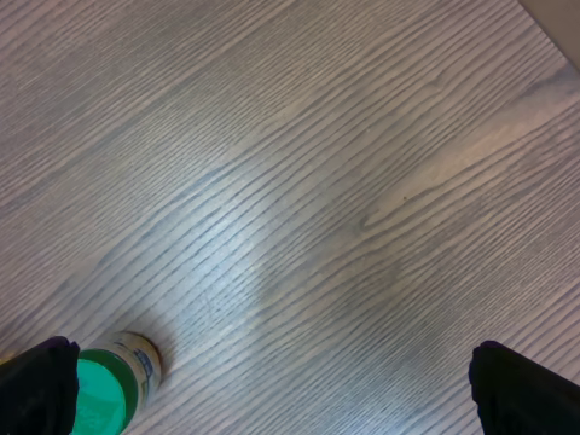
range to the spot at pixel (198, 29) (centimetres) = 37
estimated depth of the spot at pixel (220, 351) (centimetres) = 35
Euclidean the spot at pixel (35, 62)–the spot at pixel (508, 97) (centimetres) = 45
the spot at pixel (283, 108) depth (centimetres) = 37
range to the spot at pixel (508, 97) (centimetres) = 37
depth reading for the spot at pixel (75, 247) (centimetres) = 35
